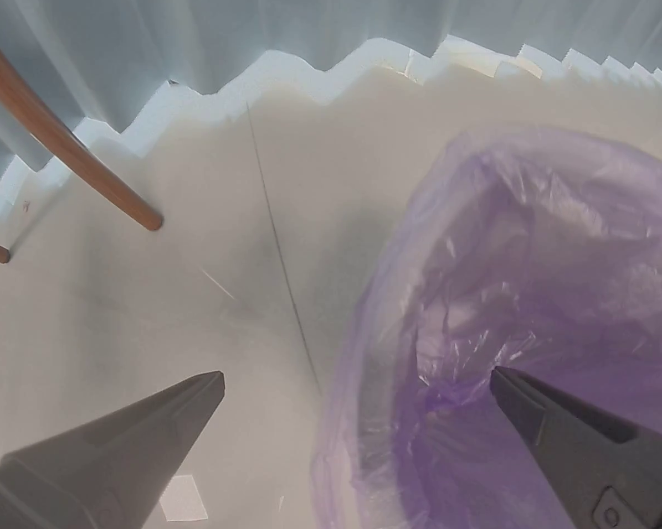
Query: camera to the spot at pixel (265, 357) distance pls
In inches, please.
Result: ~12.6 inches
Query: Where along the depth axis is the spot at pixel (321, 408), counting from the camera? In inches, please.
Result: ~11.8 inches
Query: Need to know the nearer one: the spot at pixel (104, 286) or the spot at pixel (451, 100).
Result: The spot at pixel (104, 286)
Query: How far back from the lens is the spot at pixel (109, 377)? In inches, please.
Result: ~12.1 inches
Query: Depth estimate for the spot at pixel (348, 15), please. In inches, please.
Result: ~14.2 inches
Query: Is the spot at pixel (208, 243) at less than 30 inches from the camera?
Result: Yes
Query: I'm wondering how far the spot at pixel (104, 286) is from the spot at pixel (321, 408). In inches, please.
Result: ~12.9 inches
